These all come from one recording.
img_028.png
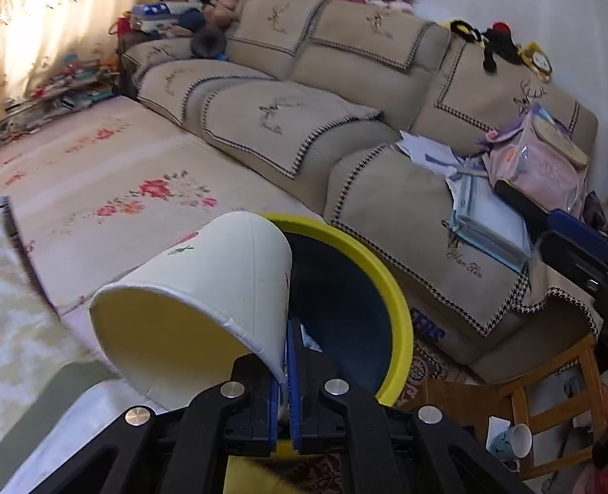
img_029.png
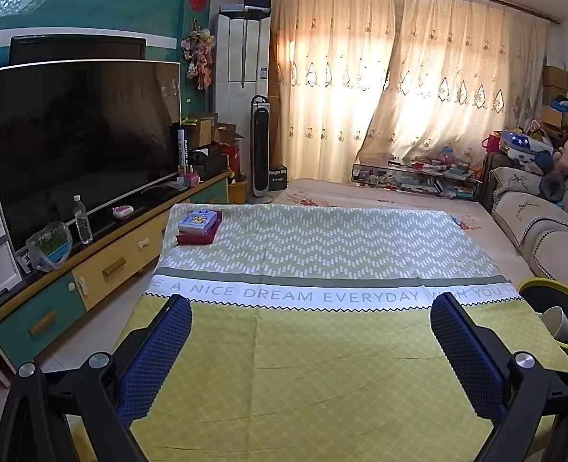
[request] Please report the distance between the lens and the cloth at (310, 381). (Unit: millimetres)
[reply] 266 millimetres
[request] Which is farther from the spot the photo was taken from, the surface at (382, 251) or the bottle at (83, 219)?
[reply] the bottle at (83, 219)
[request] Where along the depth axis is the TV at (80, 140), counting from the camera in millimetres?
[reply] 1251 millimetres
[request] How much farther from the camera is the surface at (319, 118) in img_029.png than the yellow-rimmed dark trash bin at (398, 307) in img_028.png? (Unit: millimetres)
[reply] 2578 millimetres
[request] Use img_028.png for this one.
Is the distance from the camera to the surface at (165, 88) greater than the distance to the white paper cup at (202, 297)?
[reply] yes
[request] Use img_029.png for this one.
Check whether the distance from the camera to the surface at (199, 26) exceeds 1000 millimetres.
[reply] yes
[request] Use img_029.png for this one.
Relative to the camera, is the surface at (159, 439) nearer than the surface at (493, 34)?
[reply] yes
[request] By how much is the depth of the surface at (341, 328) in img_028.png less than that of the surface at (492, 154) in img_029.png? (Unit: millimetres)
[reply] 1782 millimetres
